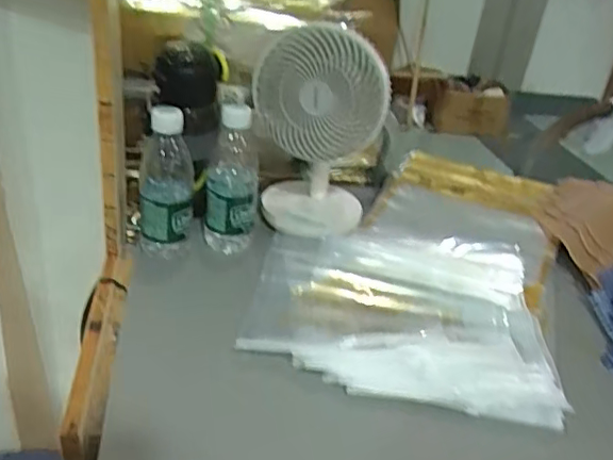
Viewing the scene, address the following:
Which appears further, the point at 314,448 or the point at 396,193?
the point at 396,193

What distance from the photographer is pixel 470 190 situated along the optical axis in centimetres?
92.4

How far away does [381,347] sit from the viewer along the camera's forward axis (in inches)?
21.87

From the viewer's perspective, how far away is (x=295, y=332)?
58.9 cm

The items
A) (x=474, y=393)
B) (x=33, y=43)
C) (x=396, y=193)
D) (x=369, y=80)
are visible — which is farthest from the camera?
(x=396, y=193)

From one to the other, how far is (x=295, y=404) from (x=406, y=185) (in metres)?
0.455

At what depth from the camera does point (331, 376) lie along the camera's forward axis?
21.86 inches

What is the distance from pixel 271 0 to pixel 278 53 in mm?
171

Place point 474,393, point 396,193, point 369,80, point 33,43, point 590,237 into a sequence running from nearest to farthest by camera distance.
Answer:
point 474,393
point 33,43
point 369,80
point 590,237
point 396,193

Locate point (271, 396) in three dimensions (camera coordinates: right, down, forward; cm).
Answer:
(-3.3, 15.7, 56.8)

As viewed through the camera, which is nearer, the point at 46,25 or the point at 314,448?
the point at 314,448

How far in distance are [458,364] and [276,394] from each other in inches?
6.72

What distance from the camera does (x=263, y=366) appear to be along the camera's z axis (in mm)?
575

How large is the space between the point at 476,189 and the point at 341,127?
30.6cm

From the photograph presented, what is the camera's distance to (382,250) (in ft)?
2.380

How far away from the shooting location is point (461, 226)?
78.3 cm

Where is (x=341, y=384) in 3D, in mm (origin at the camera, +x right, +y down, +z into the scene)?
(31, 141, 547)

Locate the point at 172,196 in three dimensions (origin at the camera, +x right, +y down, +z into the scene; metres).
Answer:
(-0.158, -0.040, 0.711)

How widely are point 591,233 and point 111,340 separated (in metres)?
0.601

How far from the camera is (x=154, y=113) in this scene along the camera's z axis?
65.3 cm

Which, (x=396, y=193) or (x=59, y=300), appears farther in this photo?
(x=396, y=193)

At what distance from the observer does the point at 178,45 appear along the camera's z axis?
75.8 cm

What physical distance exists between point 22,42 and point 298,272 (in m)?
0.374
